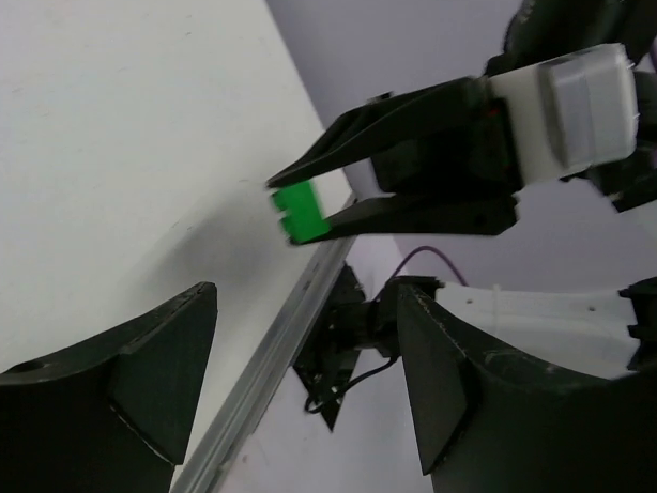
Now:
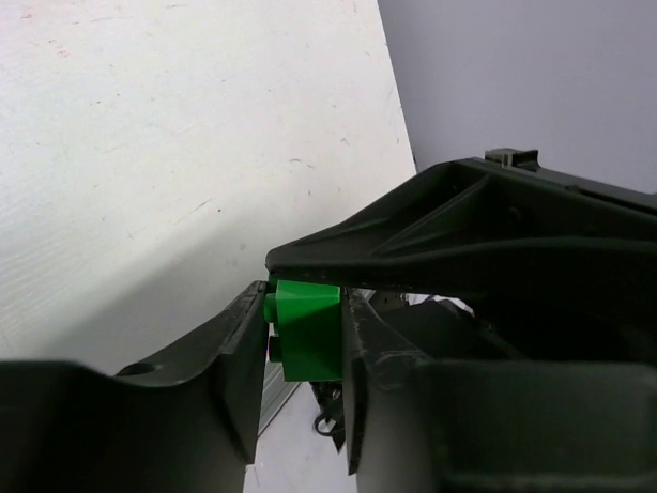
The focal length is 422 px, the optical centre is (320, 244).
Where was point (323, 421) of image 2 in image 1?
[313, 402]
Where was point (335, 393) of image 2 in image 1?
[317, 376]
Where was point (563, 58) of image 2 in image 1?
[439, 65]
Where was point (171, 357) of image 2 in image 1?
on the gripper
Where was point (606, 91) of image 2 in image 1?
hidden
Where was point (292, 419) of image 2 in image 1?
[284, 403]
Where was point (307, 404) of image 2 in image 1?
[297, 389]
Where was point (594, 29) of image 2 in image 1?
[455, 40]
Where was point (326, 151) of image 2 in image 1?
[266, 170]
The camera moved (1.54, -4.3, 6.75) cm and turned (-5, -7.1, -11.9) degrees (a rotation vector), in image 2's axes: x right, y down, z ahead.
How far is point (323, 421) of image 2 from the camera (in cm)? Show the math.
Same point in image 1: (313, 402)
Lens distortion: small
Corrected for the turn = (313, 402) rotated by (5, 7.1, 11.9) degrees = (337, 362)
Parallax in y = 362 − 421 = -59 px
Pixels from centre = 362 − 244 = 118 px
Depth = (focal length × move down − pixels from centre × move ahead) ÷ parallax = (422 × (-4.3) − 118 × 6.75) ÷ (-59) = (-1814.6 − 796.5) ÷ (-59) = -2611.1 ÷ (-59) = 44.3 cm
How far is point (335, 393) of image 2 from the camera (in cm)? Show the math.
Same point in image 1: (317, 376)
Lens distortion: small
Corrected for the turn = (317, 376) rotated by (5, 7.1, 11.9) degrees = (346, 339)
Parallax in y = 339 − 393 = -54 px
Pixels from centre = 339 − 244 = 95 px
Depth = (focal length × move down − pixels from centre × move ahead) ÷ parallax = (422 × (-4.3) − 95 × 6.75) ÷ (-54) = (-1814.6 − 641.25) ÷ (-54) = -2455.85 ÷ (-54) = 45.5 cm
